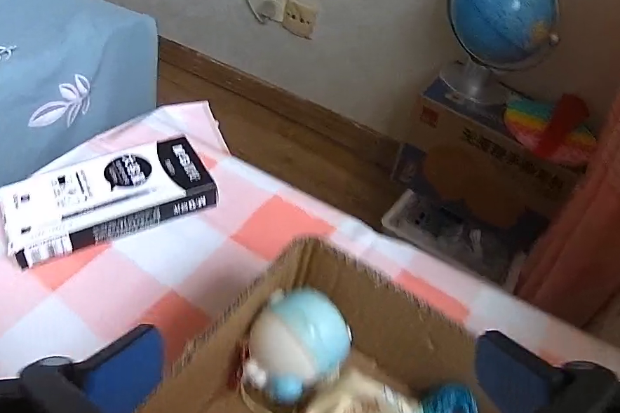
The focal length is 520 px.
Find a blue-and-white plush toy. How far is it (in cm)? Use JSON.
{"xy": [298, 344], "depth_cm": 23.8}
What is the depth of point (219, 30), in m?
1.39
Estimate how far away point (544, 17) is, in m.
0.80
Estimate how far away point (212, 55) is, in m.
1.45
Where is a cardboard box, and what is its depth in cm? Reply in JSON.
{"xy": [458, 158], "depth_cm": 94.5}
